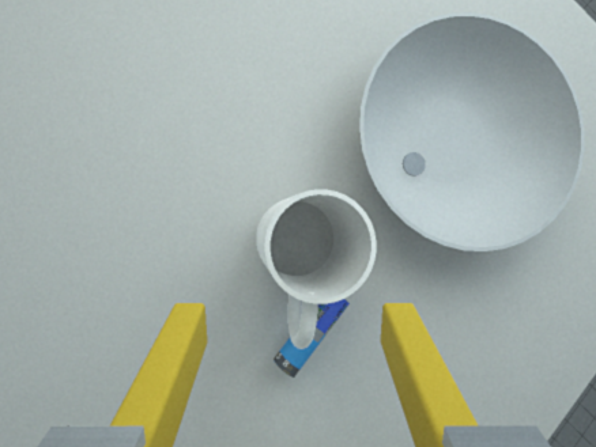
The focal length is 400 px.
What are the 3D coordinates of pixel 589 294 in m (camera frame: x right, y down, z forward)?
(0.262, 0.062, 0.371)

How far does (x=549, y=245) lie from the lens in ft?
1.20

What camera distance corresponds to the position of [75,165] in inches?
11.91

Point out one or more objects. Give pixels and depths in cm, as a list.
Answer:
- coin [414,163]: 33.7 cm
- mug [316,253]: 32.8 cm
- battery [297,358]: 31.0 cm
- bowl [472,131]: 34.8 cm

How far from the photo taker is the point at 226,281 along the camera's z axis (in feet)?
1.05

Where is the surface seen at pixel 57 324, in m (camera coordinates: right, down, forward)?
(-0.177, 0.073, 0.303)

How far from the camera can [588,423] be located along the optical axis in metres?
1.07

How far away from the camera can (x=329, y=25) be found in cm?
33.1

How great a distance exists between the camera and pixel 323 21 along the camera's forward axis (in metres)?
0.33

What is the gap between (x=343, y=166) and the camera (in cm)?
33.5

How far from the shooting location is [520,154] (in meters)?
0.34
